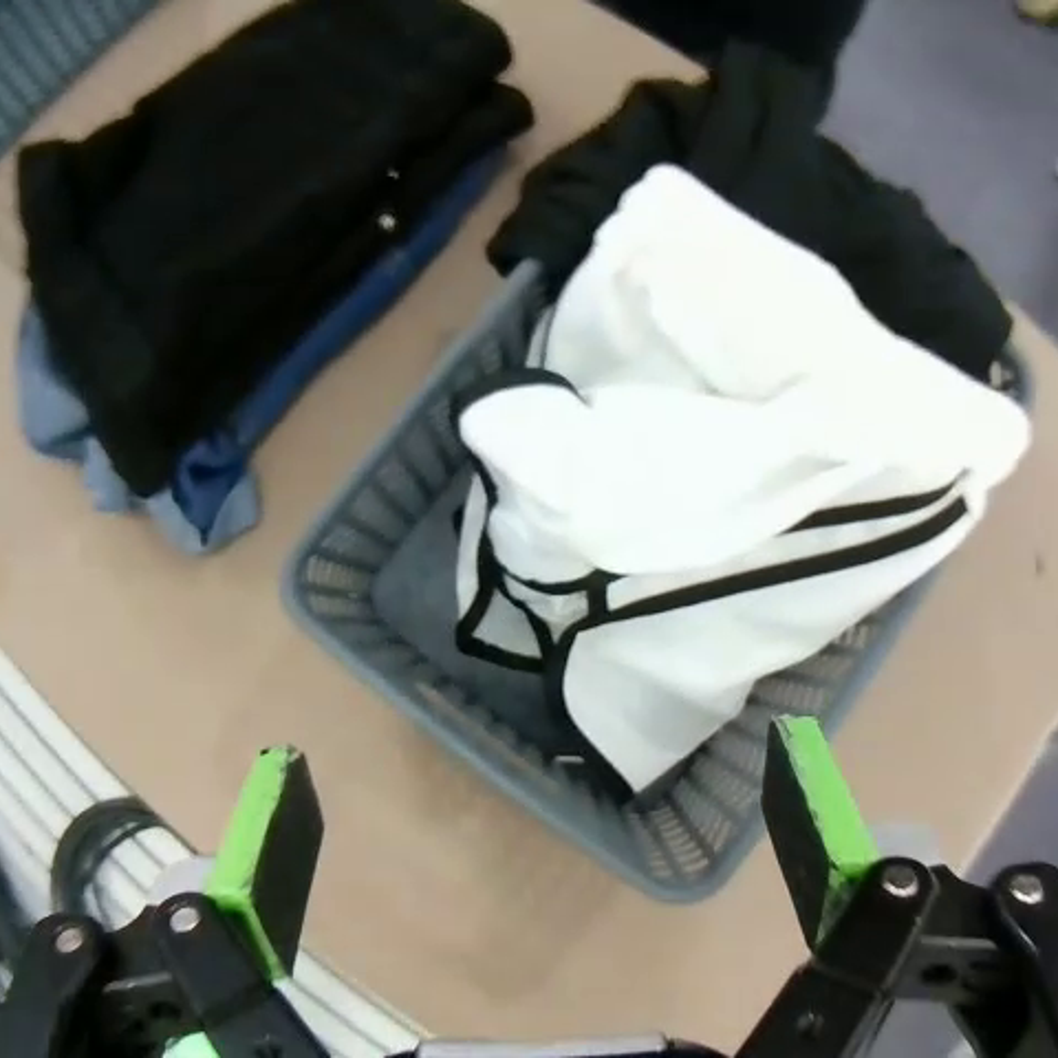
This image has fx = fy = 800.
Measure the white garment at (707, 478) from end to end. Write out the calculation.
Physical size ≈ 22.8 cm
Endpoints: (550, 684), (852, 291)
Size in the image = √((852 − 550)² + (684 − 291)²) = 496 px
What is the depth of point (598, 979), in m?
0.41
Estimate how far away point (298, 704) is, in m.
0.42
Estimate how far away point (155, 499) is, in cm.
38.2
